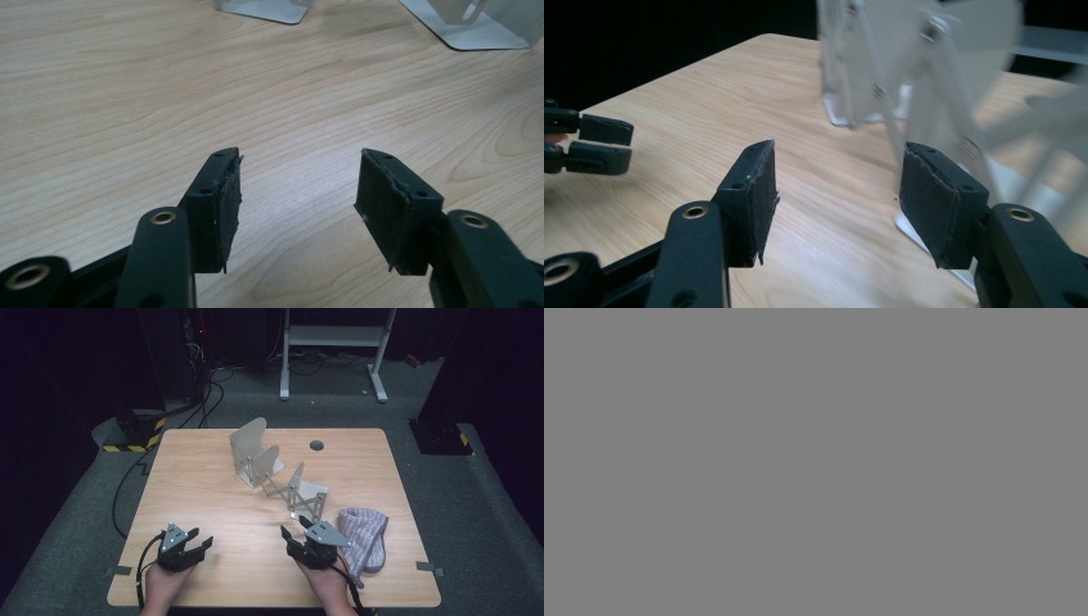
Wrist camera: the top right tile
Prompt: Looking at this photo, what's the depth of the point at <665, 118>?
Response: Roughly 372 millimetres.

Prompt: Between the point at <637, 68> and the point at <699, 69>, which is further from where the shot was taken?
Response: The more distant is the point at <637, 68>.

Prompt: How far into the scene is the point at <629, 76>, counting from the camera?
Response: It's about 1092 millimetres away.

